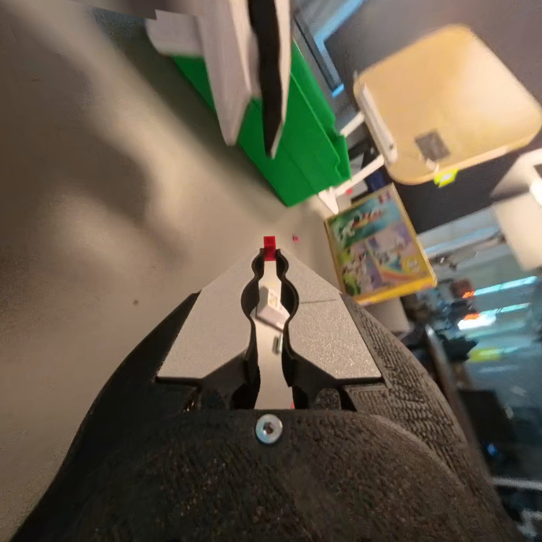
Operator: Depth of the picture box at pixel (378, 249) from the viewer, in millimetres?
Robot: 400 millimetres
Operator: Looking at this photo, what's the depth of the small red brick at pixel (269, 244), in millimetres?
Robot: 145 millimetres
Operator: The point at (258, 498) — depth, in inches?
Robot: 1.6 inches
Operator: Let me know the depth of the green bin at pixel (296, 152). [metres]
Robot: 0.298 metres
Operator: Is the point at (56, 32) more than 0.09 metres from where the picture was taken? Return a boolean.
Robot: true
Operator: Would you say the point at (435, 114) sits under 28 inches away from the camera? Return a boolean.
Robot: true
